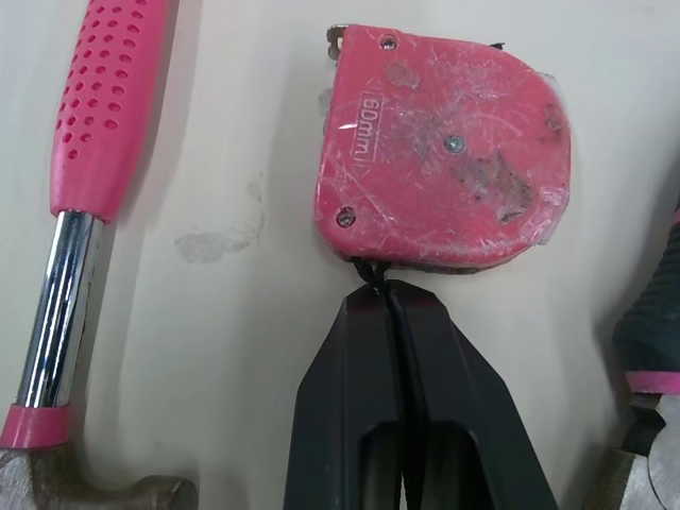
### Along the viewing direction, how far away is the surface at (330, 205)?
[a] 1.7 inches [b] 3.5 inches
b

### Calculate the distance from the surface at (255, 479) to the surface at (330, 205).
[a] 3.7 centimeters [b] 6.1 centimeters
b

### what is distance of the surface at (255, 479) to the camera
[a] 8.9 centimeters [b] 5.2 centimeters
a

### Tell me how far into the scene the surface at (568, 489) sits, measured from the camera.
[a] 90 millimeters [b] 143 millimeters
a

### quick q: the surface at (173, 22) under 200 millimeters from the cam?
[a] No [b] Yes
b

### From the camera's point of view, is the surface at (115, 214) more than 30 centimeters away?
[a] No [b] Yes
a

